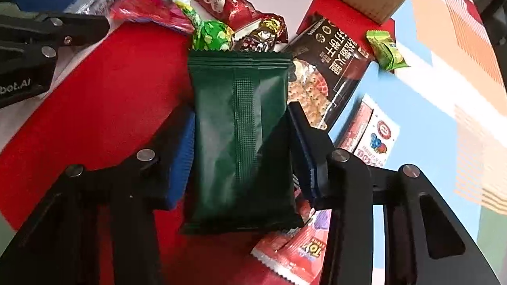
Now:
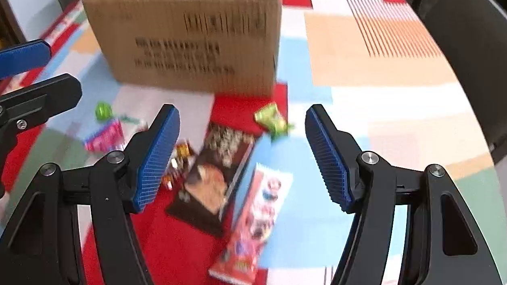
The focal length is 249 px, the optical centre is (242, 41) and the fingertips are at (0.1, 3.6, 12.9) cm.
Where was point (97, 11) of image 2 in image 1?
out of view
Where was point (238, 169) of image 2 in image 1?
[343, 87]
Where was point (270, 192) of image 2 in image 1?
[379, 139]
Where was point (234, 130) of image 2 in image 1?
[345, 34]
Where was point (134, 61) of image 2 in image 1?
out of view
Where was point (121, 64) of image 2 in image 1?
out of view
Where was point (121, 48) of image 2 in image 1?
out of view
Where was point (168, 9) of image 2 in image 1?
out of view
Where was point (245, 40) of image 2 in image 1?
out of view
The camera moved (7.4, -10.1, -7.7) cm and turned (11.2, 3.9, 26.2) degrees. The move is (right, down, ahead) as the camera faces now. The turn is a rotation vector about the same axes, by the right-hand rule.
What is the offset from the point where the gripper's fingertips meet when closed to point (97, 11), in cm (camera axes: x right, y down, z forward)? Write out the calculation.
Match in image 1: out of view, so can't triangulate
Estimated depth ~ 24.7 cm
Right of the camera ~ -16.5 cm
Down from the camera ~ -3.5 cm
Offset = (right, down, depth) - fingertips = (-16.5, -3.5, 24.7) - (0.1, 3.6, 12.9) = (-16.6, -7.1, 11.8) cm
Would the fingertips close on that exact spot? no
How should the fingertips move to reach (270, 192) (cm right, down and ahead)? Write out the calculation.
Match in image 1: (379, 139)
Lens distortion: too large to triangulate
Estimated depth ~ 20.5 cm
Right of the camera ~ 2.6 cm
Down from the camera ~ 14.3 cm
Offset = (right, down, depth) - fingertips = (2.6, 14.3, 20.5) - (0.1, 3.6, 12.9) = (2.5, 10.7, 7.6) cm
Would the fingertips close on that exact spot? no
